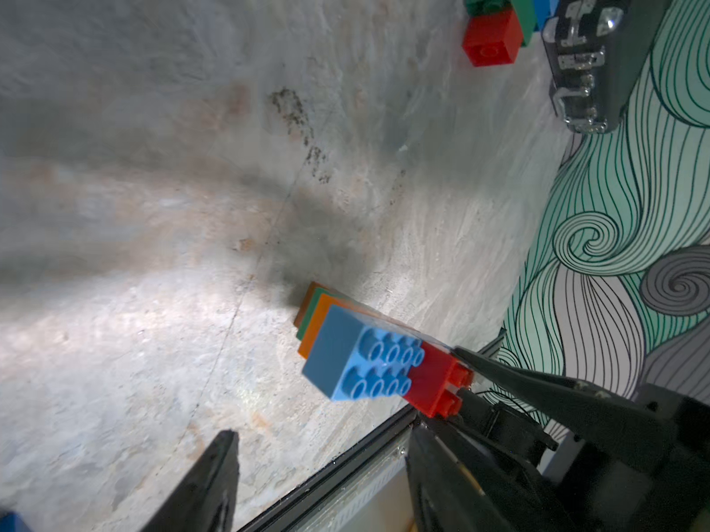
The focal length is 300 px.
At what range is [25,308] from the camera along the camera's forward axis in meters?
0.093

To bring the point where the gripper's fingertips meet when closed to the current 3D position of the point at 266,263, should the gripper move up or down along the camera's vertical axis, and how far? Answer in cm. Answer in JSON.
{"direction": "up", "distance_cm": 5.4}

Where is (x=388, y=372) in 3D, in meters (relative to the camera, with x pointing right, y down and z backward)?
(0.015, 0.047, -0.143)

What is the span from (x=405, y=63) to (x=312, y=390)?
234 millimetres

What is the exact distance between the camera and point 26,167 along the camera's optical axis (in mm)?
84

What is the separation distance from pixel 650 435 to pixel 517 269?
0.579 meters

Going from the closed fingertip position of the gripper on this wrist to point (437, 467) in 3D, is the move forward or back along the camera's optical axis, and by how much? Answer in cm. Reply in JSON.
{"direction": "back", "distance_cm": 1.8}

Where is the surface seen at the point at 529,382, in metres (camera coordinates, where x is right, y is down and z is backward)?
(0.079, 0.051, -0.146)

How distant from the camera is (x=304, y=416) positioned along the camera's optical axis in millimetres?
242

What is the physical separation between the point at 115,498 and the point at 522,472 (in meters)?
0.218

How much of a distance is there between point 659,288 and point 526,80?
1.654 feet

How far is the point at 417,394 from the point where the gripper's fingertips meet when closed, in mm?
80

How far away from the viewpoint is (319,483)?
295 millimetres

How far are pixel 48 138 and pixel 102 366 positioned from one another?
0.281 feet

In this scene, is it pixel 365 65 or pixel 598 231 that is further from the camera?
pixel 598 231

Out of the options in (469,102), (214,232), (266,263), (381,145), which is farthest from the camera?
(469,102)

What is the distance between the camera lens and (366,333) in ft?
0.392

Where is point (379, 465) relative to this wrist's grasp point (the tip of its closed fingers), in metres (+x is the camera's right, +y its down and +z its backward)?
(0.041, 0.192, -0.297)

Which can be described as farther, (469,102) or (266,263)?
(469,102)

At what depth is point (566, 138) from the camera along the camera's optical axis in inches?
24.11

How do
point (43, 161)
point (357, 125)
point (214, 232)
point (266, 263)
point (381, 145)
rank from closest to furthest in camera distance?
point (43, 161) → point (214, 232) → point (266, 263) → point (357, 125) → point (381, 145)

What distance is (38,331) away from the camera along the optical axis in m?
0.097

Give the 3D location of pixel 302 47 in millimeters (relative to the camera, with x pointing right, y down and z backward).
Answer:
(-26, -100, -146)

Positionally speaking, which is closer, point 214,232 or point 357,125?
point 214,232

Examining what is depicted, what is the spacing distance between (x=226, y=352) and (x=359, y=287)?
0.115 m

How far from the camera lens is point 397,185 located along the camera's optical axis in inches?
9.51

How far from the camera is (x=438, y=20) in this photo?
0.219 metres
